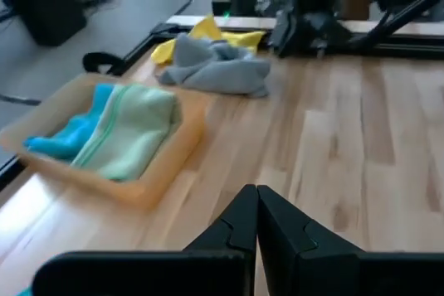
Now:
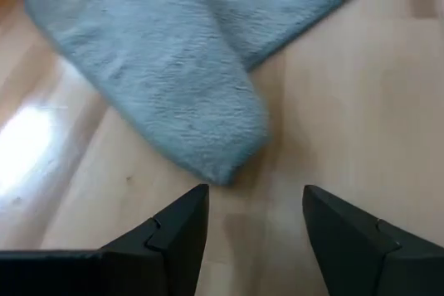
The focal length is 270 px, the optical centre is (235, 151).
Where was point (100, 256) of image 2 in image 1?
on the gripper
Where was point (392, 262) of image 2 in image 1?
on the gripper
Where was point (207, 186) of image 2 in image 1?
on the gripper
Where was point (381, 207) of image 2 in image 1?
out of view
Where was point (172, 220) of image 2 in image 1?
on the gripper
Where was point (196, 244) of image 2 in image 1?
on the gripper
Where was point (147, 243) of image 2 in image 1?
on the gripper
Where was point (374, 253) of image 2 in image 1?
on the gripper
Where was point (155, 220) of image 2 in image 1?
on the gripper
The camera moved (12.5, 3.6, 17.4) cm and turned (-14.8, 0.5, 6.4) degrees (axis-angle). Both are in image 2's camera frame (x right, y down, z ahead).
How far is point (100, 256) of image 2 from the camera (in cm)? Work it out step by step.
Same point in image 1: it moves with the camera, so can't triangulate
Depth: about 3.3 cm
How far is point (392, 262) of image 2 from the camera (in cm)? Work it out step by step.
Same point in image 1: it moves with the camera, so can't triangulate
Depth: about 5.6 cm
